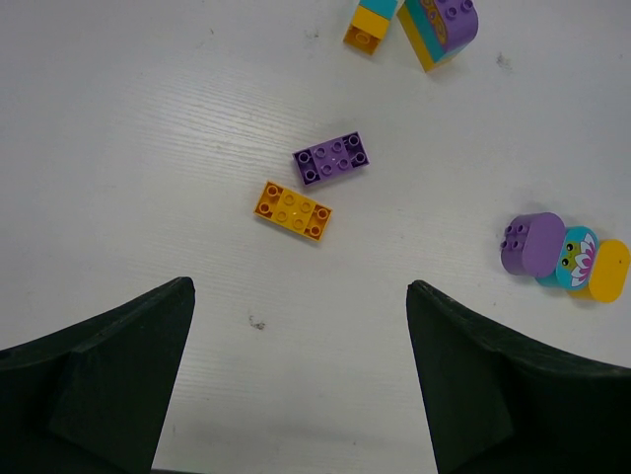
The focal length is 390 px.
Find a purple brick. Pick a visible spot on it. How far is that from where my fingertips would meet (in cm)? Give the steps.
Where the fingertips would meet: pixel (297, 286), depth: about 14.9 cm
Purple brick: pixel (331, 158), depth: about 34.0 cm
Ahead = object depth - fingertip depth = 34.0 - 14.9 = 19.1 cm
Right of the fingertips: about 2.3 cm
Down from the fingertips: about -9.1 cm
Total distance = sqrt(ahead^2 + right^2 + down^2) = sqrt(19.1^2 + 2.3^2 + (-9.1)^2) = 21.3 cm
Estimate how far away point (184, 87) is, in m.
0.34
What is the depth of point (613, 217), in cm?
40.4
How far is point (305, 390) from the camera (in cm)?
35.4
